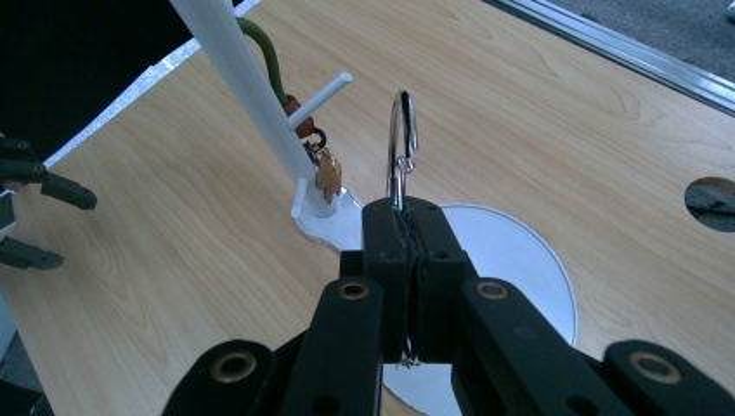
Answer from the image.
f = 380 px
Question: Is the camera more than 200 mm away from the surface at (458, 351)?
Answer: Nope.

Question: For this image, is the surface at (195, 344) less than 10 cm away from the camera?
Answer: Nope.

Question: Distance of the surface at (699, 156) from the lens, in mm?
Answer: 323 mm.

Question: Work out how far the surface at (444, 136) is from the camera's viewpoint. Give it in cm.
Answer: 37.5 cm.

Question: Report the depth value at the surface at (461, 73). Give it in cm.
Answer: 40.1 cm.

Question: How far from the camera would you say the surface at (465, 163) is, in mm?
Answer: 358 mm.

